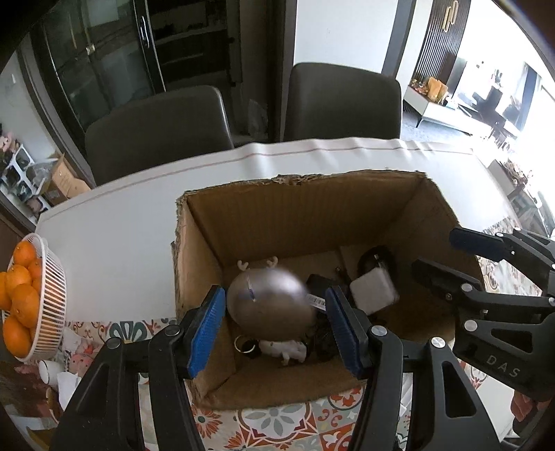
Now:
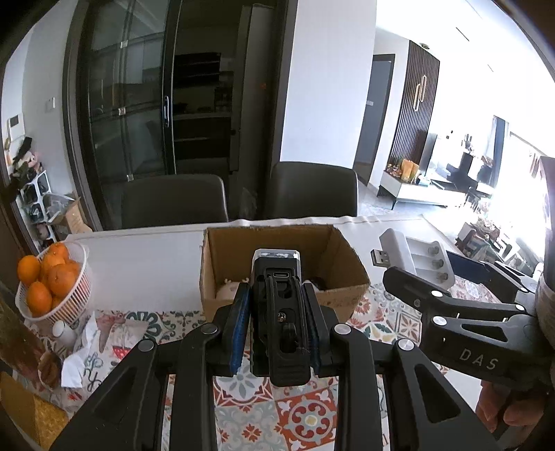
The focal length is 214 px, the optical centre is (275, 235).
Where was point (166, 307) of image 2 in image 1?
[155, 313]
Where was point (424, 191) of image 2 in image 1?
[450, 114]
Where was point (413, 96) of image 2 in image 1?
[442, 17]
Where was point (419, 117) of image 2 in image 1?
[448, 38]
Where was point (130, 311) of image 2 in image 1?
[112, 322]
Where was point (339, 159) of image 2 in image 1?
[365, 67]
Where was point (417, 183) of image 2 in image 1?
[444, 104]
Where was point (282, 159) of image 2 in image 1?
[297, 62]
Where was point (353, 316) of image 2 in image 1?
hidden
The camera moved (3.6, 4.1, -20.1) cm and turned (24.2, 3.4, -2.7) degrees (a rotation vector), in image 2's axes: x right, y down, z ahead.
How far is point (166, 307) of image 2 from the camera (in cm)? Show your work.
In image 1: (155, 313)
Lens distortion: too large to triangulate
Depth ≈ 37.3 cm
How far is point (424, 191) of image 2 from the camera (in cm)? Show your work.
In image 1: (450, 114)
Lens distortion: too large to triangulate
Depth ≈ 235.2 cm
